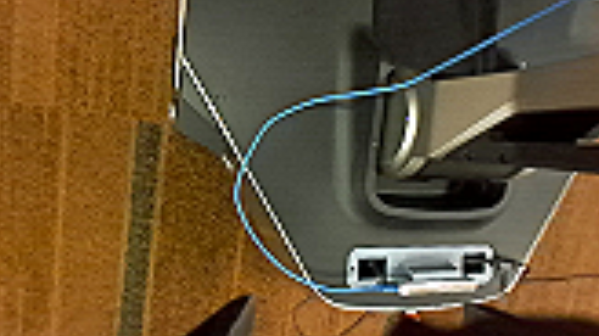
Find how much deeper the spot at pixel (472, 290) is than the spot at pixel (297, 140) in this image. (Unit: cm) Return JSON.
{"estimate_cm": 6.7}
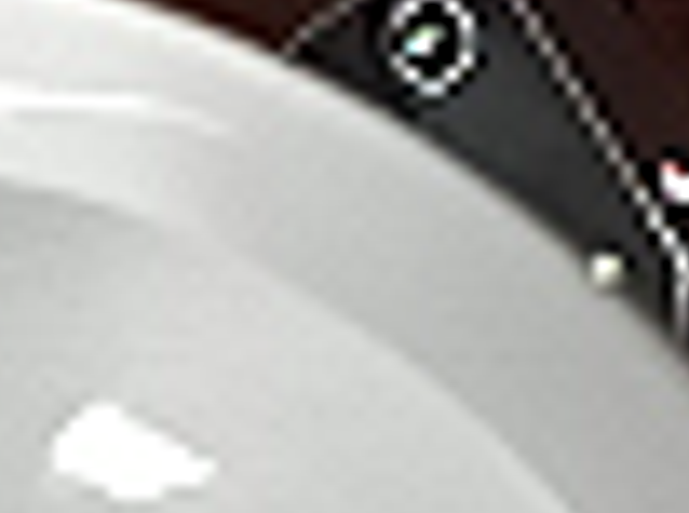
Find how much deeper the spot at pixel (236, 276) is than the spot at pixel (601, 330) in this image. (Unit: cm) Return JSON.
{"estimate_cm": 3.2}
